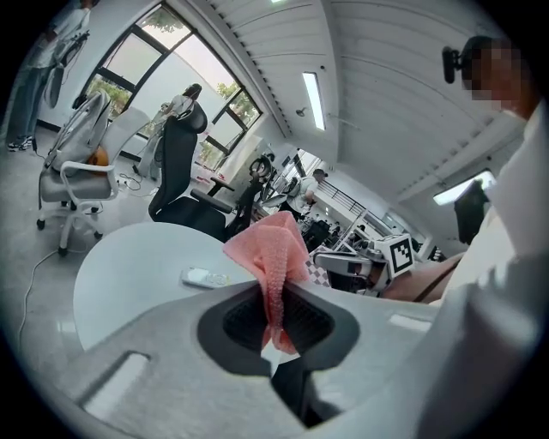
Find the depth of the spot at pixel <245, 221>.
Answer: 95 cm.
Give me the depth of the spot at pixel <327, 126>.
Answer: 244 cm.
Tell me: the spot at pixel <233, 165> or the spot at pixel <338, 142>, which is nearer the camera?
Answer: The spot at pixel <338, 142>.
Is the spot at pixel <244, 183> nearer the camera than the spot at pixel <350, 114>, or is it the reverse?
Answer: The spot at pixel <350, 114>.
Quick one: depth of the spot at pixel <312, 129>?
Answer: 307 cm.
